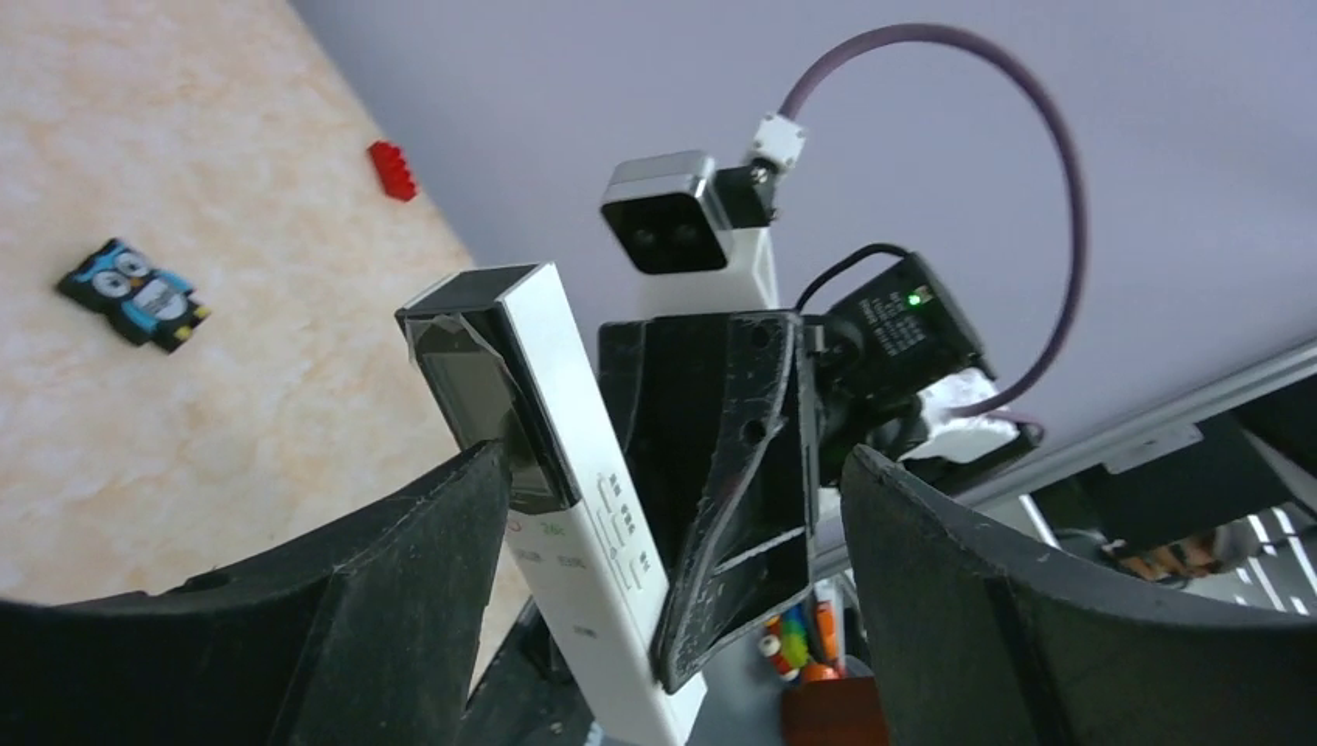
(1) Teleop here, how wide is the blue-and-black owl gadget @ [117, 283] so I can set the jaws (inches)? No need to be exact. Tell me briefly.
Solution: The blue-and-black owl gadget @ [117, 283] is roughly 2 in across.
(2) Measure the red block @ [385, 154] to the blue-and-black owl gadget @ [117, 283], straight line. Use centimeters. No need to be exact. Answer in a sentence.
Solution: In the real scene, the red block @ [385, 154] and the blue-and-black owl gadget @ [117, 283] are separated by 38 cm, point to point.
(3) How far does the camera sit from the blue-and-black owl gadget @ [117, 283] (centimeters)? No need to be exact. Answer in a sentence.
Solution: The distance from the camera to the blue-and-black owl gadget @ [117, 283] is 41 cm.
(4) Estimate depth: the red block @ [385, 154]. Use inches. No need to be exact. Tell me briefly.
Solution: The red block @ [385, 154] sits 29 in from the camera.
